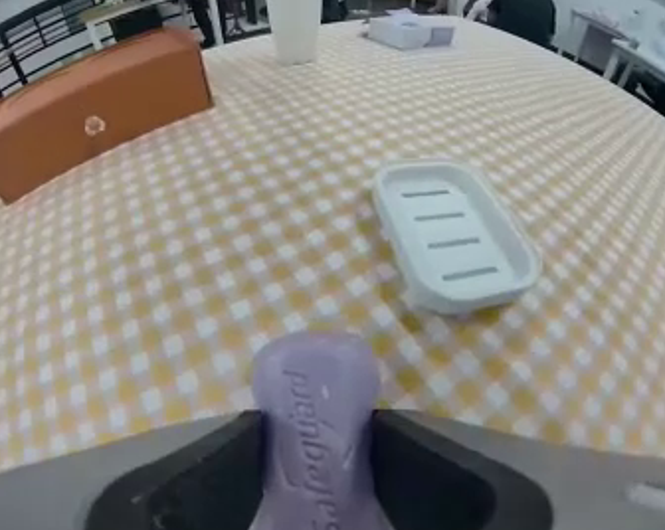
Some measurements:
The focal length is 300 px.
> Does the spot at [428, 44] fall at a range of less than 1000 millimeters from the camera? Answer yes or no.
Yes
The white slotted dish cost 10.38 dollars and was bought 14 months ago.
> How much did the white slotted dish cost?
10.38 dollars
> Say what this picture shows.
A gripper holds a purple bar of soap near a white soap dish on a table with a checked cloth.
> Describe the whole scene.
A gripper with dark fingers holds a purple bar of soap over a table with a yellow and white checked cloth. A white slotted soap dish sits on the table, with a brown case, a white container and a tissue box farther back. Other tables and parts of people can be seen in the background.
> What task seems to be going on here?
The gripper seems to be moving a bar of soap to or from the soap dish.
